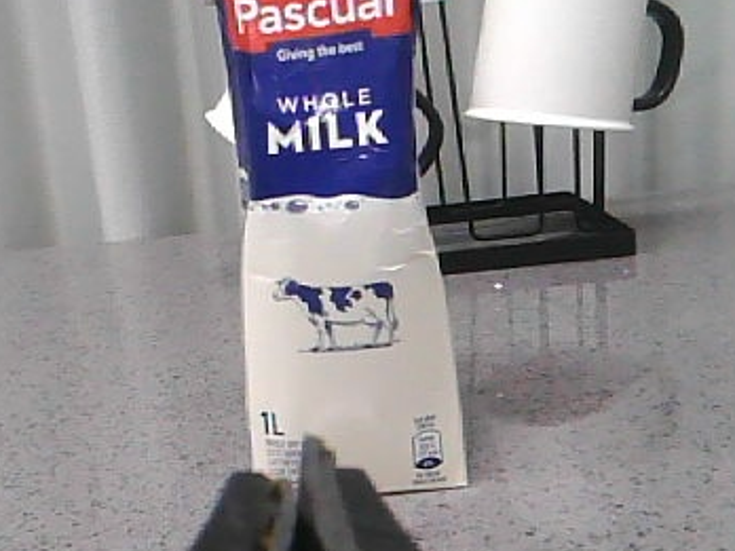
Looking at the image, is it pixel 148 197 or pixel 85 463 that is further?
pixel 148 197

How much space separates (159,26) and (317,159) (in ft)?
1.59

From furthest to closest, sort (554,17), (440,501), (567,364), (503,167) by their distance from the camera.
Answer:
(503,167), (554,17), (567,364), (440,501)

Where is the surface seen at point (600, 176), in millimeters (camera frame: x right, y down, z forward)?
(151, -64, 688)

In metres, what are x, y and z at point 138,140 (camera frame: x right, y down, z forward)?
(-0.171, -0.101, 0.764)

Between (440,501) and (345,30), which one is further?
(440,501)

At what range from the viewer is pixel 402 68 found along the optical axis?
1.029 ft

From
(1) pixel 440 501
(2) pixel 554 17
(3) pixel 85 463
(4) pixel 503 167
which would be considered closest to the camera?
(1) pixel 440 501

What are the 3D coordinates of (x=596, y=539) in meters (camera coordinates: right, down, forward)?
(0.071, 0.082, 0.327)

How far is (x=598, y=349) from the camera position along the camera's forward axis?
48.8cm

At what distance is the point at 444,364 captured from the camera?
0.35m

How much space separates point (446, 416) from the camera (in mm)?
355

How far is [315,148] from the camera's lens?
31.7cm

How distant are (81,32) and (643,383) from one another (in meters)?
0.48

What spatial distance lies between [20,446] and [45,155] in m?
0.40

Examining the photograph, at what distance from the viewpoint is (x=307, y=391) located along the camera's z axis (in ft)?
1.12

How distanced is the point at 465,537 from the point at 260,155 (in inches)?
5.41

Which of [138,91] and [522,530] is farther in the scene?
[138,91]

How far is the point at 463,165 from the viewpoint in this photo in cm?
74.3

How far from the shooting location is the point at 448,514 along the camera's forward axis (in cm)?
34.8

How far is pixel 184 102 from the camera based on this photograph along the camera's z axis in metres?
0.78

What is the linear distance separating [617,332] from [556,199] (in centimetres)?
23.7

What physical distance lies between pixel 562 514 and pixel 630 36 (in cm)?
32.5
